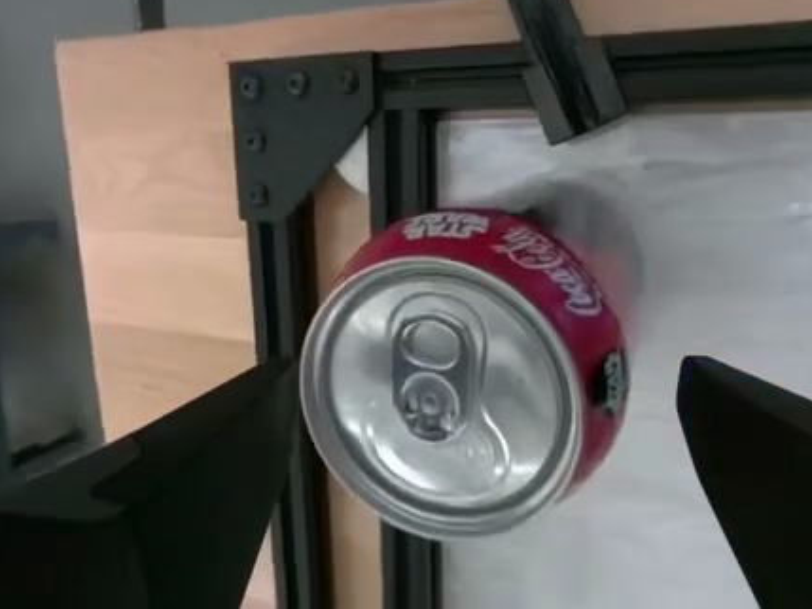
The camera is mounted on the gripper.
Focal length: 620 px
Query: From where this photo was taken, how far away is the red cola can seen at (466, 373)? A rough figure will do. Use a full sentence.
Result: The image puts the red cola can seen at (466, 373) at a depth of 15 cm.
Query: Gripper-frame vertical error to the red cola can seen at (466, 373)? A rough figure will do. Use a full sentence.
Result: The TCP, moving up or down in the gripper's frame to center on the red cola can seen at (466, 373), needs to go 2 cm down.
